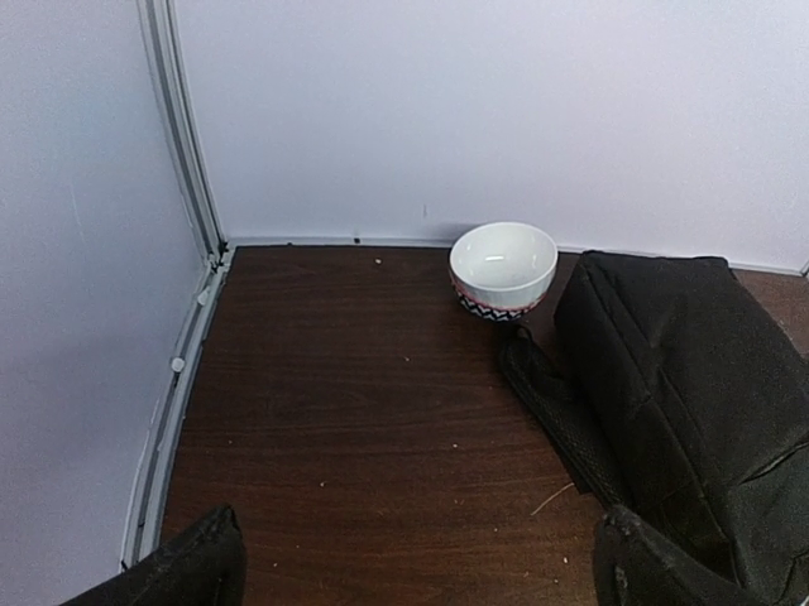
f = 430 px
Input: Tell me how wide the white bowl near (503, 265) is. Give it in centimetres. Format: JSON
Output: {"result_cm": 11.3}
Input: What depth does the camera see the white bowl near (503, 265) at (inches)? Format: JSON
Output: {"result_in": 18.5}
